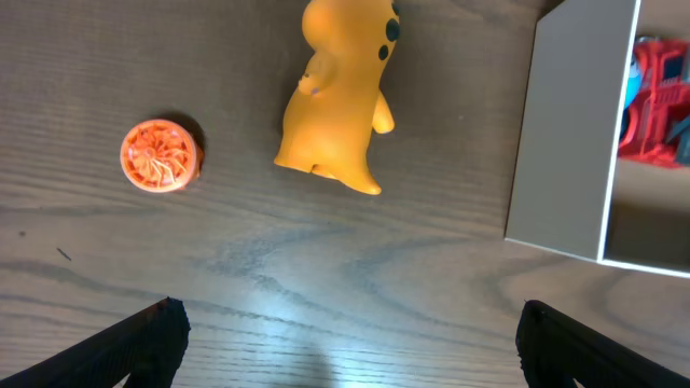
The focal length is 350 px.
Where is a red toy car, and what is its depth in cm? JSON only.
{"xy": [660, 107], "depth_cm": 24.4}
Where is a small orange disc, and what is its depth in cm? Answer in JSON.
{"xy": [162, 154], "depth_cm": 24.5}
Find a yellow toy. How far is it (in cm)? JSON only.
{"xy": [350, 27], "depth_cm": 21.7}
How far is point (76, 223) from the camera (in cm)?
26.5
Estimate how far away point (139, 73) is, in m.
0.27
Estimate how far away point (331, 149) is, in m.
0.22
